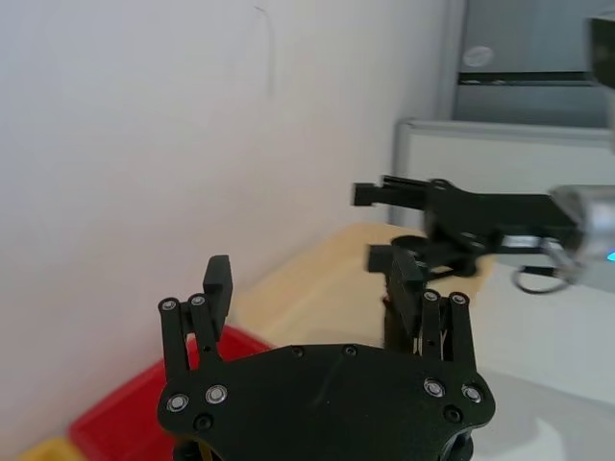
Operator: I want to know how far pixel column 564, row 54 is from the camera. (Unit: cm) Tell me briefly.
Robot: Roughly 88.0 centimeters.
Operator: Estimate the distance from the camera to pixel column 459, row 424. (Unit: cm) Answer in a sentence.
Robot: I'd estimate 10.7 centimeters.
Operator: Give the depth of pixel column 357, row 64 relative to the camera. (Unit: cm) Tell me briefly.
Robot: Depth: 69.5 centimeters.
Operator: Estimate the distance from the camera to pixel column 370, row 447. (Unit: cm) Answer in a sentence.
Robot: That's 10.2 centimeters.
